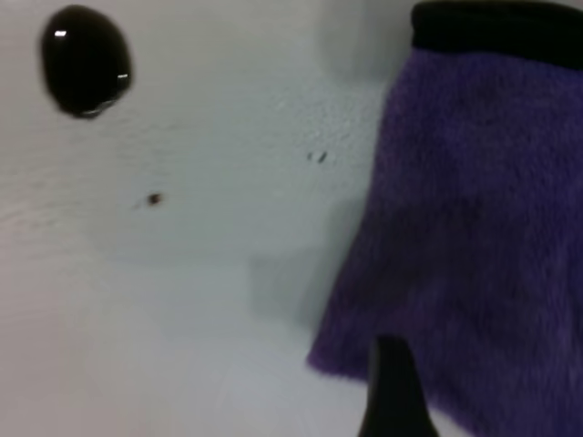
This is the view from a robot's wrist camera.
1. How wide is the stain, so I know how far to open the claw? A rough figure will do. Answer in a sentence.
In reality, the stain is 3 cm wide.
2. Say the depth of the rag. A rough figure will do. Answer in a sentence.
The scene depth at the rag is 17 cm.
